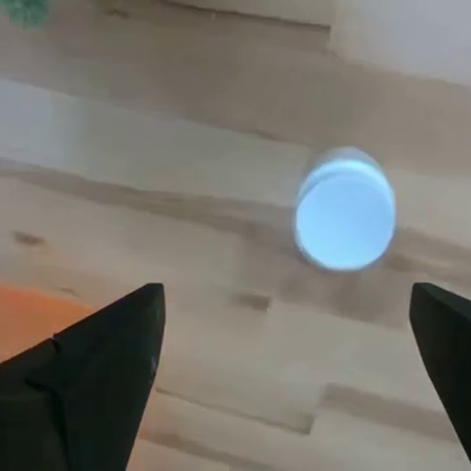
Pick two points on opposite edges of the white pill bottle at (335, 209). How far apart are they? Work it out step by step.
Real span: about 3.5 cm
Edges: (296, 209), (395, 209)
Apparent span = 395 - 296 = 99 px
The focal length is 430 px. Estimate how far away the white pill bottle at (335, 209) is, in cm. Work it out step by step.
Depth = focal length * real span / apparent span = 430 * 3.5 / 99 = 15.2 cm
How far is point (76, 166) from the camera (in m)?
0.243
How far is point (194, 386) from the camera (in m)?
0.274
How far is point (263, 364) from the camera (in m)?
0.259
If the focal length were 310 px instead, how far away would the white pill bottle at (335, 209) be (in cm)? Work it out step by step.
Depth = focal length * real span / apparent span = 310 * 3.5 / 99 = 11.0 cm
